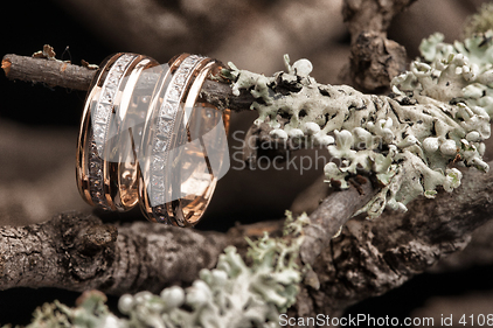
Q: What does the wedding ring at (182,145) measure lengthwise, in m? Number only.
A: 0.021
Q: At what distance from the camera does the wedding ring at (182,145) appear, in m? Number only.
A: 0.072
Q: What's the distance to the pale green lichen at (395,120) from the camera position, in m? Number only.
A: 0.075
